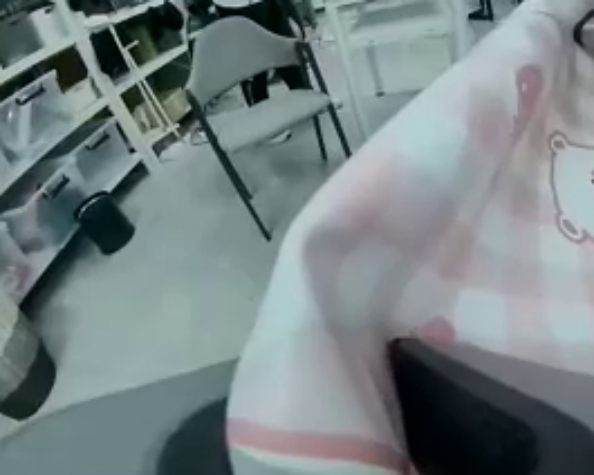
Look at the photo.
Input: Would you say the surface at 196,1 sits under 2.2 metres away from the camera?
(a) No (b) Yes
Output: (b) Yes
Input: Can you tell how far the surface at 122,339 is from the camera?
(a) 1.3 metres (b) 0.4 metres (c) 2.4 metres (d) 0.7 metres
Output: (a) 1.3 metres
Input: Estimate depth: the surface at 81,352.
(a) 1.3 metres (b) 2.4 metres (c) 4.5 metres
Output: (a) 1.3 metres
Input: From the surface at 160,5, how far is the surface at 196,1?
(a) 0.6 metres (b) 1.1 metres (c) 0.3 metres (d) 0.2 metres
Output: (b) 1.1 metres
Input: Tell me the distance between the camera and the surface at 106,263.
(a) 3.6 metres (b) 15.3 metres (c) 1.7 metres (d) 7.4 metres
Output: (c) 1.7 metres
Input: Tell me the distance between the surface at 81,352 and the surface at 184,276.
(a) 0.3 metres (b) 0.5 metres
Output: (b) 0.5 metres
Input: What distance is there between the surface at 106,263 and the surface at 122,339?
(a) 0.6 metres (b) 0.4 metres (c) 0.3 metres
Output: (a) 0.6 metres
